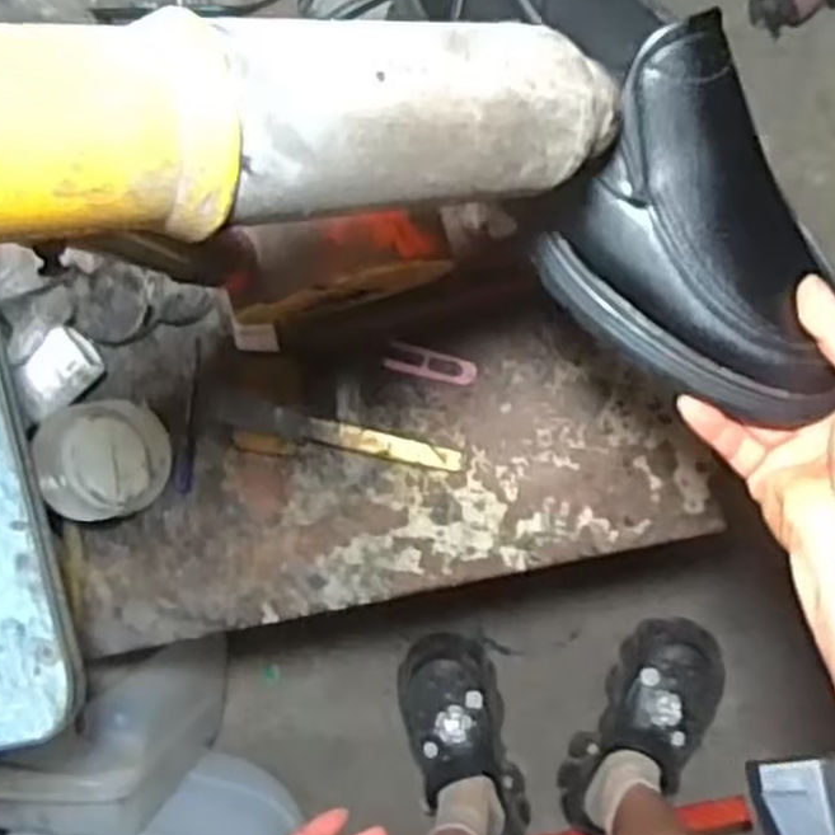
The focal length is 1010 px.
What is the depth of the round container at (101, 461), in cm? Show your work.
Edges: (31, 461), (173, 461)
Physical size ≈ 10.7 cm
Size in pixels = 173 − 31 = 142 px
Distance from the camera = focal length × physical size / size in pixels = 1010 × 10.7 / 142 = 76.1 cm
